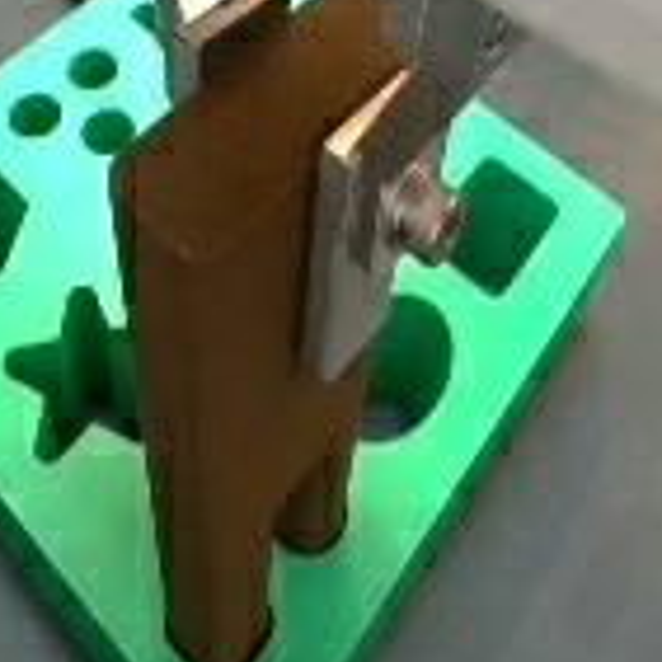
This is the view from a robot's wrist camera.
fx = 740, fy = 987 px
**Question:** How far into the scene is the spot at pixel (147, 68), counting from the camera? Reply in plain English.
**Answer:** Close to 316 millimeters.

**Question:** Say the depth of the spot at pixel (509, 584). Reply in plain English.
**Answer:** Close to 280 millimeters.

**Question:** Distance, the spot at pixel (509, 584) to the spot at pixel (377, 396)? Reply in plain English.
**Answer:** Roughly 74 millimeters.

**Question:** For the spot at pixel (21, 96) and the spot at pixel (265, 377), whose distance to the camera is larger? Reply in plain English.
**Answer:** Looks like the spot at pixel (21, 96).

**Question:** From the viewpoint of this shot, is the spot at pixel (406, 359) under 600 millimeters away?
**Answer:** yes

